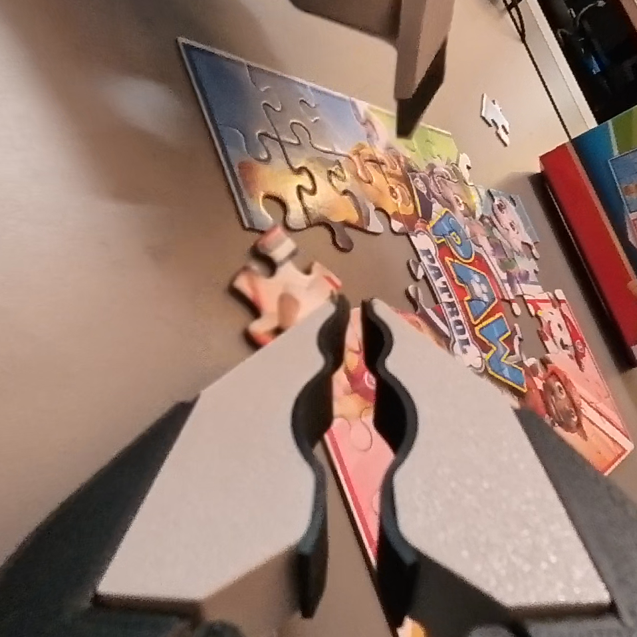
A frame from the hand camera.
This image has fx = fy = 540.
### Out of the point at <560, 7> and the partly assembled cartoon puzzle at pixel <409, 195>, which one is the farther away? Format: JSON
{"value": "point at <560, 7>"}

### Out of the point at <621, 293> and the point at <246, 186>, which one is the farther away? Format: JSON
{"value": "point at <621, 293>"}

### Out of the point at <336, 573> and the point at <109, 70>, which one is the farther away? Format: JSON
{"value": "point at <109, 70>"}

### Out of the point at <97, 223> and the point at <196, 537>, which one is the farther away? Format: JSON
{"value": "point at <97, 223>"}

